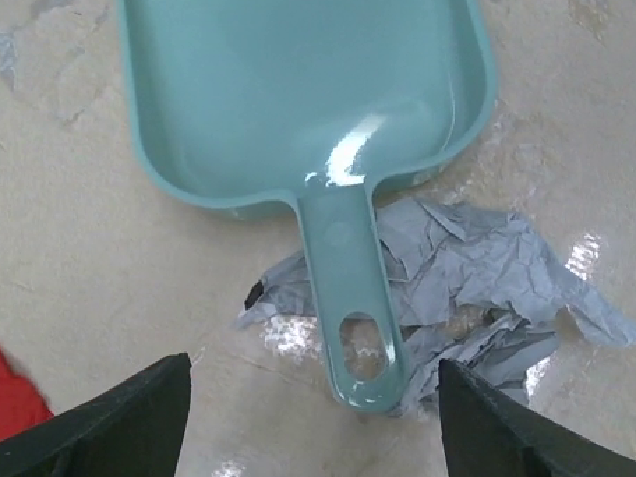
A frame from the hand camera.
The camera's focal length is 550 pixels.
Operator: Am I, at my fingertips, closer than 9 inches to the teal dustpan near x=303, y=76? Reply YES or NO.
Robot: YES
